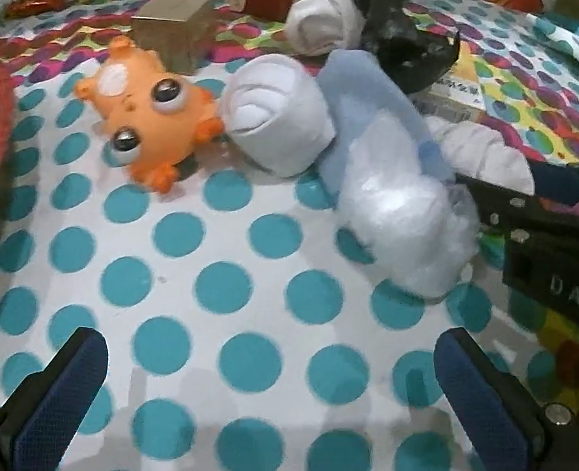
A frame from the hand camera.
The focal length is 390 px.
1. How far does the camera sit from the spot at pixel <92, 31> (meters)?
The camera is 0.28 meters from the spot at pixel <92, 31>.
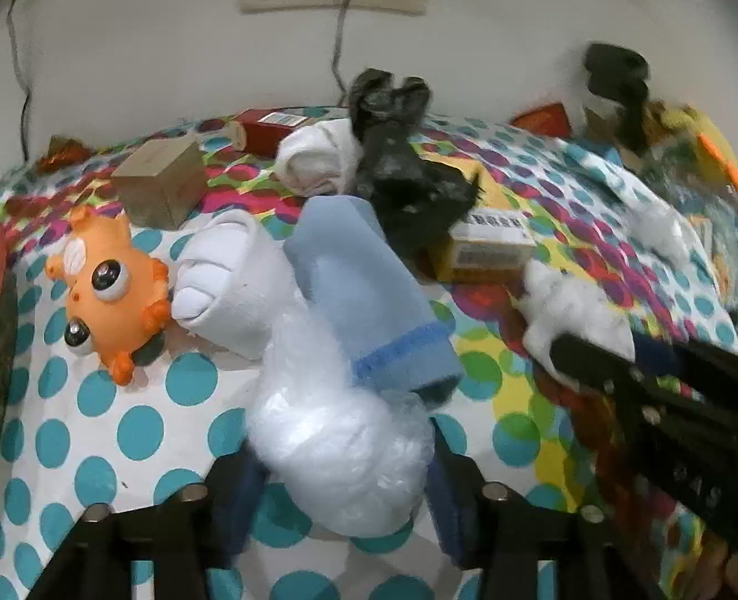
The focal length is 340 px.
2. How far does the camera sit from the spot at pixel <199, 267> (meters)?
The camera is 0.11 meters from the spot at pixel <199, 267>.
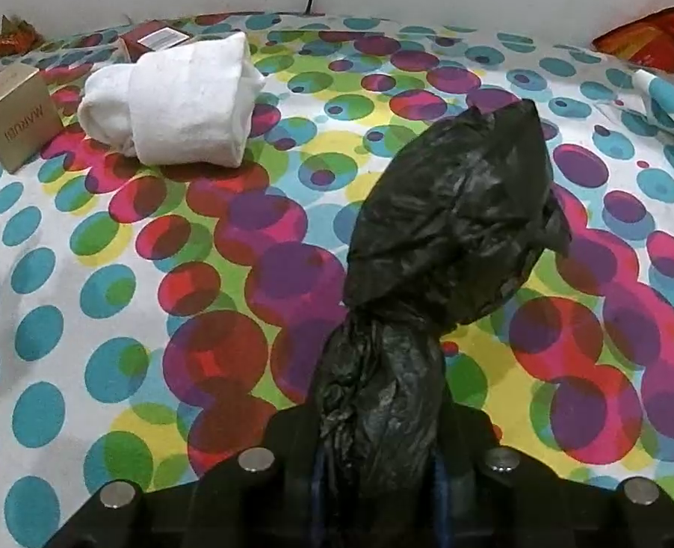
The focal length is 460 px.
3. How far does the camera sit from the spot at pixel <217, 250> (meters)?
The camera is 0.17 meters from the spot at pixel <217, 250>.
